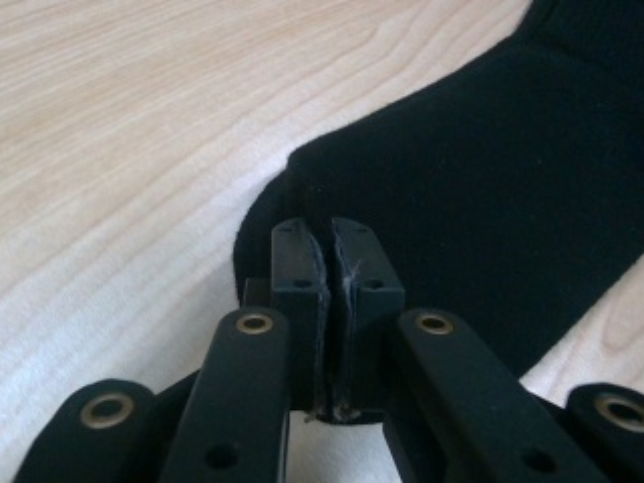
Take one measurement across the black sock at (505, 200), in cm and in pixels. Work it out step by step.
Actual size ≈ 9.4 cm
Edge pixels: (434, 84), (578, 319)
Apparent size = √((578 - 434)² + (319 - 84)²) = 276 px
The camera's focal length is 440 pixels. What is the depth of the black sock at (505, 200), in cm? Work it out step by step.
Depth = focal length × actual size / apparent size = 440 × 9.4 / 276 = 15.0 cm
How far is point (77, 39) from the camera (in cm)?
15.5
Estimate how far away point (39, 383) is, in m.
0.101
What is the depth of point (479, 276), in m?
0.112
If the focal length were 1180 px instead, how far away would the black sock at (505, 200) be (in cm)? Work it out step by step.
Depth = focal length × actual size / apparent size = 1180 × 9.4 / 276 = 40.2 cm
